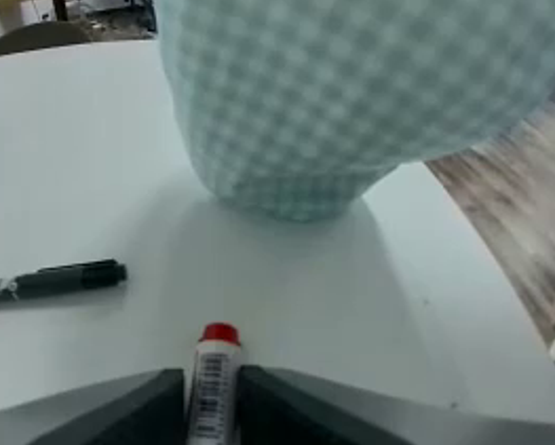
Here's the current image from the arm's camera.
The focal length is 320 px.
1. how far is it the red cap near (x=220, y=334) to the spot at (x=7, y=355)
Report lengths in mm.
89
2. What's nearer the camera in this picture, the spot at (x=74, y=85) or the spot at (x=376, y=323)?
spot at (x=376, y=323)
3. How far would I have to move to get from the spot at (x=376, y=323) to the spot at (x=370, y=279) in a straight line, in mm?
23
